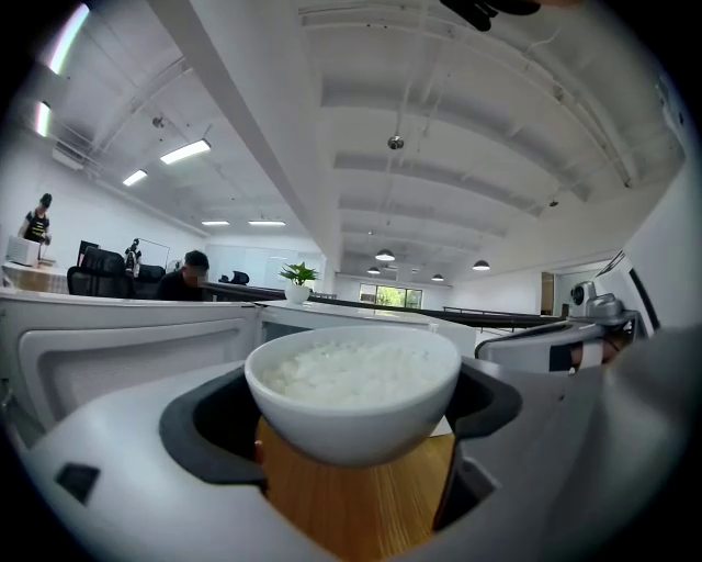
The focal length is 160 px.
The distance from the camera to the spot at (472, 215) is 370.4 cm.
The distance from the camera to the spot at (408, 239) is 504.3 cm.
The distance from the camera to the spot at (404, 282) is 599.6 cm.
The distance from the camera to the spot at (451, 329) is 27.2 cm.
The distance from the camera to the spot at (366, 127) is 208.5 cm.
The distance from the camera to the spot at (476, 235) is 433.0 cm.
